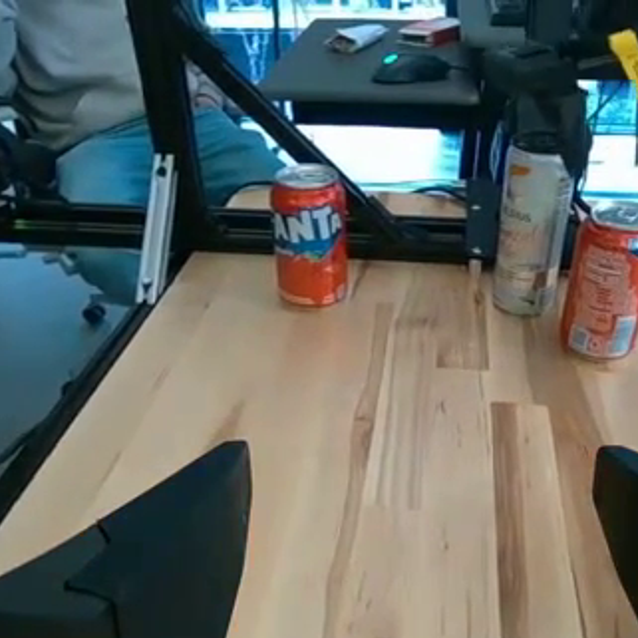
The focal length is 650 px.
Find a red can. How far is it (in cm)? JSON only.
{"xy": [307, 199], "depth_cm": 54.5}
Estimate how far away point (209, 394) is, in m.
0.515
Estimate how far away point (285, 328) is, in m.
0.591
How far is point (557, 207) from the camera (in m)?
0.542
